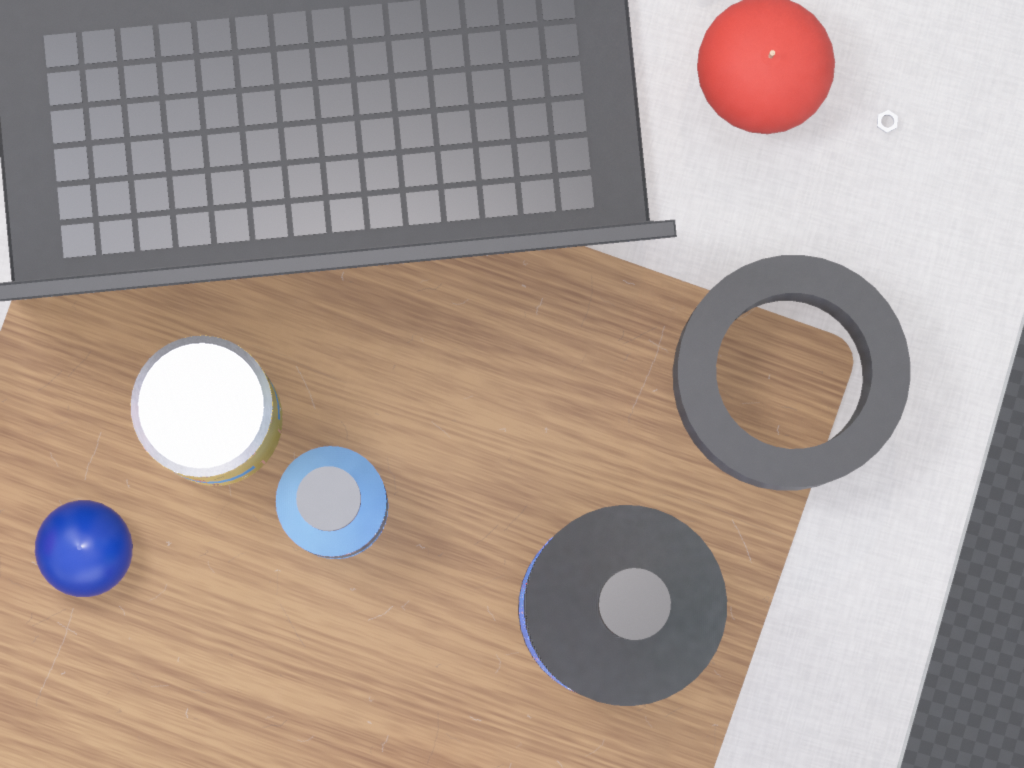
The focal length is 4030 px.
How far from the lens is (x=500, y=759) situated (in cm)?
198.9

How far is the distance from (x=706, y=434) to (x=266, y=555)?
22.8 centimetres

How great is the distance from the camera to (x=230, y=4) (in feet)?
6.557

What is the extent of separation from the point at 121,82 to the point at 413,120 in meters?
0.146

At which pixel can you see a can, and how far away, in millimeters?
[206,411], 1876 millimeters

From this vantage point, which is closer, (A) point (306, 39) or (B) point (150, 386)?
(B) point (150, 386)

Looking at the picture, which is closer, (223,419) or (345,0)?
(223,419)

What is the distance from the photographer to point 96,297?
200.1cm

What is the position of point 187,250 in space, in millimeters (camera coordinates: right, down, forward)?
(-160, -66, 1991)

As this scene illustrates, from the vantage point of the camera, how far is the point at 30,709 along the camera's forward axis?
6.521 ft

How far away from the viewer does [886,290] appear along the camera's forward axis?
2.009 metres

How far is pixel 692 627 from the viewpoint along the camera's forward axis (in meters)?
1.734

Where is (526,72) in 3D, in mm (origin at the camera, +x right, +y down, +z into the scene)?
(7, -154, 1998)

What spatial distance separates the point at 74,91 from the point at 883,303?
0.412m

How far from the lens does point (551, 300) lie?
2.004 meters

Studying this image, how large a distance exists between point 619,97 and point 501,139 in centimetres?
6.2

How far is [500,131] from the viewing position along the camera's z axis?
1.996 meters
